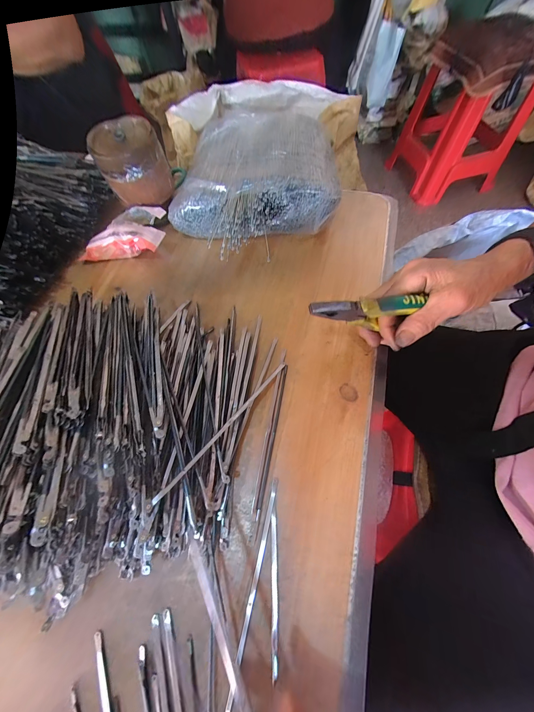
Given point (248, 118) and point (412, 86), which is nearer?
point (248, 118)

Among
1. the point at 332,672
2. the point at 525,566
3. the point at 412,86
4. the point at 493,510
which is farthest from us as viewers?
the point at 412,86

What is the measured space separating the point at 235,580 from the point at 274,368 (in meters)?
0.19

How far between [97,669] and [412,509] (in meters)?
0.40

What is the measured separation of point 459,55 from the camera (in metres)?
1.13

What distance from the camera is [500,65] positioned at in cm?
100.0

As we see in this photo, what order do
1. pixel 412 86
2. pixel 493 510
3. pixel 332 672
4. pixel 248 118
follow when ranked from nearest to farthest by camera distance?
pixel 332 672
pixel 493 510
pixel 248 118
pixel 412 86

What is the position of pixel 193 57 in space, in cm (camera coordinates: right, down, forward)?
(-49.7, -201.9, 171.7)

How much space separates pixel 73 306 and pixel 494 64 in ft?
5.73

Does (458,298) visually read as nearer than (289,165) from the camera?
Yes

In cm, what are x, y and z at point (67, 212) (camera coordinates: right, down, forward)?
(-28.8, -20.7, 36.6)

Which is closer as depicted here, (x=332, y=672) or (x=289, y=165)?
(x=332, y=672)

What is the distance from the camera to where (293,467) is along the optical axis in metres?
0.24

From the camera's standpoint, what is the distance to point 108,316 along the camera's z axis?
0.901 ft

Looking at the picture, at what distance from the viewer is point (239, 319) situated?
31.9 cm

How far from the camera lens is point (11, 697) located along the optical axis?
0.19m

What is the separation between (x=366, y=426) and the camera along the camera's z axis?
25.7 centimetres

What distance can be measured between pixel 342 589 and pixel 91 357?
0.30 meters

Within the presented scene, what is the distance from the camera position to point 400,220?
4.376ft

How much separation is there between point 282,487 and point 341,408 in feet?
0.32

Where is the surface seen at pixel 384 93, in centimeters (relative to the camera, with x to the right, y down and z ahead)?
(70.2, -157.9, 152.4)

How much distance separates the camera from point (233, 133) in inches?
14.99

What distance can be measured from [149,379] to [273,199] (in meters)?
0.26
